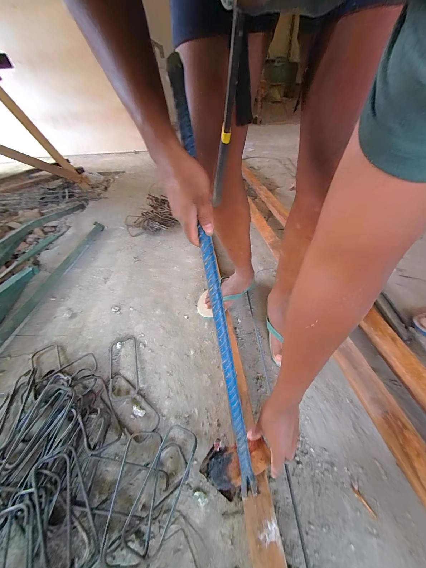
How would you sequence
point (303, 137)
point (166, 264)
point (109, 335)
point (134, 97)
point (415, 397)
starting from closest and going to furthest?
1. point (134, 97)
2. point (303, 137)
3. point (415, 397)
4. point (109, 335)
5. point (166, 264)

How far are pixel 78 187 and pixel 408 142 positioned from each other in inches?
85.29

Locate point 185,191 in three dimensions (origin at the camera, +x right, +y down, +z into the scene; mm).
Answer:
(-39, -128, 285)

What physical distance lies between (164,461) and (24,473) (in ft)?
1.027

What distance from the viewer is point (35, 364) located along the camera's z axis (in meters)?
0.664

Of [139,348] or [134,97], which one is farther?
[139,348]

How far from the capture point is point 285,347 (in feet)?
1.101

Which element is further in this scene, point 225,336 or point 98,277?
point 98,277

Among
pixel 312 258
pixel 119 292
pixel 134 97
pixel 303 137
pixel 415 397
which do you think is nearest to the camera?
pixel 312 258

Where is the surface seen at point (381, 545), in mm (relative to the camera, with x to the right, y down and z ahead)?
(308, 477, 375)

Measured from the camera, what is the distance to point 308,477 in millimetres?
448

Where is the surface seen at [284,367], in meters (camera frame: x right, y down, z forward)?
(0.116, 0.136, 0.334)

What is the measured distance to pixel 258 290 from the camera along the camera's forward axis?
85.4cm

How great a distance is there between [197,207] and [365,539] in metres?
0.669

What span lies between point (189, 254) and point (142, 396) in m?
0.649

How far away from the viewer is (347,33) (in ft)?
0.847

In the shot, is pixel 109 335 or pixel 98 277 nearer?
pixel 109 335

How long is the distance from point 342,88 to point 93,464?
0.835 metres

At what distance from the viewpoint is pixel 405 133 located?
12.4cm

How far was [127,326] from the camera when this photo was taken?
2.486 ft

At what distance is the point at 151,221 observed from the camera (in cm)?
119.4

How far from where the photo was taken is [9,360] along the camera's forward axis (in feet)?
2.269

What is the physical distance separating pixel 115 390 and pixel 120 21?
0.743 m
